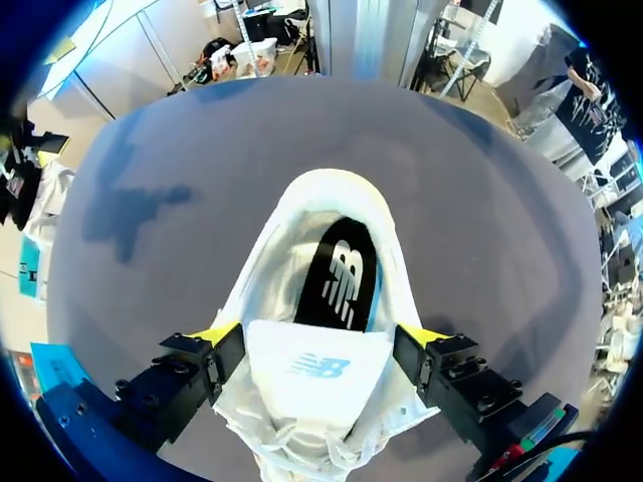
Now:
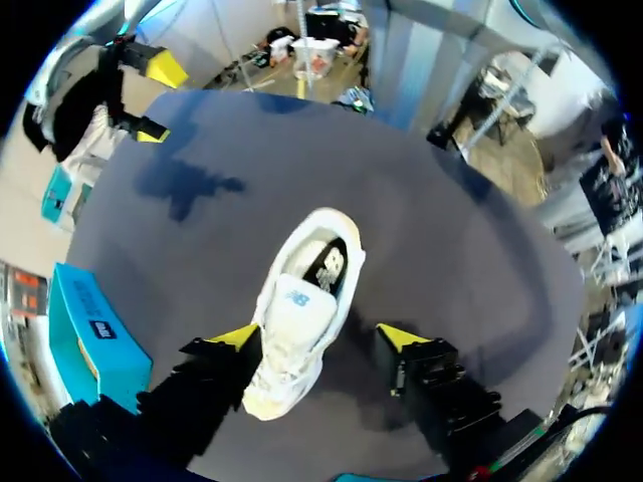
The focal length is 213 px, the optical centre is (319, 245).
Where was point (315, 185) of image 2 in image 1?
[285, 162]
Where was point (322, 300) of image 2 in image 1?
[355, 347]
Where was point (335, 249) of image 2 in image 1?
[341, 244]
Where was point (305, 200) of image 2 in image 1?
[276, 184]
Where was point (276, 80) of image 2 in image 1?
hidden
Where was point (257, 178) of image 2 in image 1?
[206, 176]
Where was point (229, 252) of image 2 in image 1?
[190, 287]
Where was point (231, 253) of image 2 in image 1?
[192, 288]
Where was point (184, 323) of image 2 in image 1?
hidden
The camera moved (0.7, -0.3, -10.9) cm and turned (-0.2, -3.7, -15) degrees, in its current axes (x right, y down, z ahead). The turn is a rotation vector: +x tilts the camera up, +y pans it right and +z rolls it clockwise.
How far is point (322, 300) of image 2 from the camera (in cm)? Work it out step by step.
In image 1: (355, 347)
Lens distortion: too large to triangulate
Depth ≈ 19.6 cm
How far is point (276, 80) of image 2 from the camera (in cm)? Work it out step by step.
In image 1: hidden, so can't triangulate
Depth ≈ 154.5 cm
